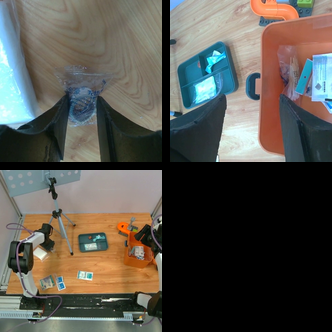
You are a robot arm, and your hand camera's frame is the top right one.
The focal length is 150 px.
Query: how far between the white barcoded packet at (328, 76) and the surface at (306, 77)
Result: 4.3 centimeters.
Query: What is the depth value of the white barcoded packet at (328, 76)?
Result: 28.5 centimeters.
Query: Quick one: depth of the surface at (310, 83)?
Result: 30.7 centimeters.
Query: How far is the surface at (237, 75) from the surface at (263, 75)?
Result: 18.1 centimeters.
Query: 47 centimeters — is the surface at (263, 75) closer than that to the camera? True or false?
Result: True.
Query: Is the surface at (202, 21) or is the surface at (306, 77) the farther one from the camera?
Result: The surface at (202, 21).
